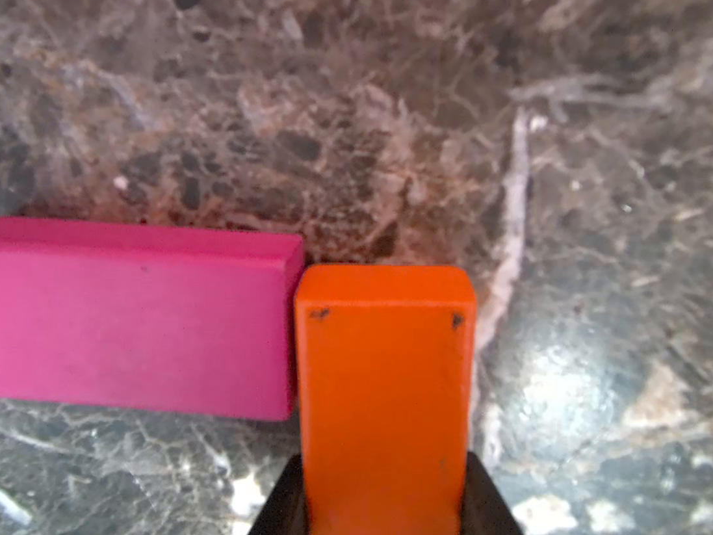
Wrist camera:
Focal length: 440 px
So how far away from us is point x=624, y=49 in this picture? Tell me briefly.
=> Approximately 6.6 centimetres.
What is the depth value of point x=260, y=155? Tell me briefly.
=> 7.9 centimetres or so.
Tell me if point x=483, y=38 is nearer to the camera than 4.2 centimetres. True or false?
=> False
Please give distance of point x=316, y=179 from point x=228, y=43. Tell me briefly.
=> Around 2.6 centimetres.
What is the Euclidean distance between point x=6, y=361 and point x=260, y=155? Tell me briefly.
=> It comes to 5.6 centimetres.
